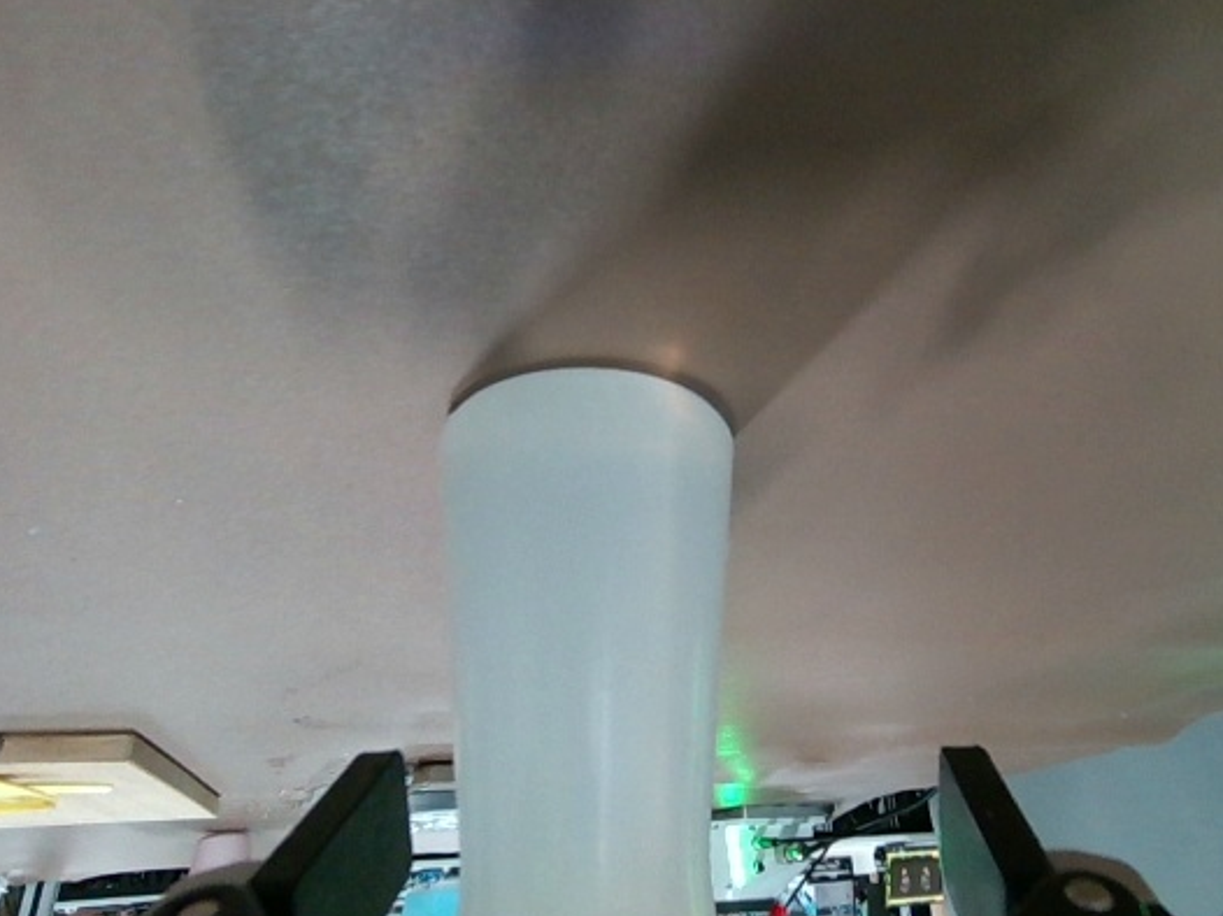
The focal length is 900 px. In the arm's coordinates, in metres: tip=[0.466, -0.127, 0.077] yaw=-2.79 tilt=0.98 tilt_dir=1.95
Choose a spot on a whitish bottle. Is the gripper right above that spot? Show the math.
Whitish bottle: at (594, 710)
Spot straight below the gripper: (668, 370)
Gap right in the image ≈ -0.018 m
Gap up in the image ≈ -0.016 m
Image right, in the arm's axes = (cos(yaw), sin(yaw)) = (cos(-2.79), sin(-2.79)) = (-0.939, -0.344)
Image up, in the arm's axes = (-sin(yaw), cos(yaw)) = (0.344, -0.939)
Move = gap right × image right + gap up × image up = -0.018 × (-0.939, -0.344) + (-0.016) × (0.344, -0.939) = (0.011, 0.021) m
Goal = tip + move = (0.466, -0.127) + (0.011, 0.021) = (0.477, -0.106) m
Length of the move = √(0.011² + 0.021²) = 0.024 m
Lined up (within 0.02 m)? 0.024 ≥ 0.02, so no
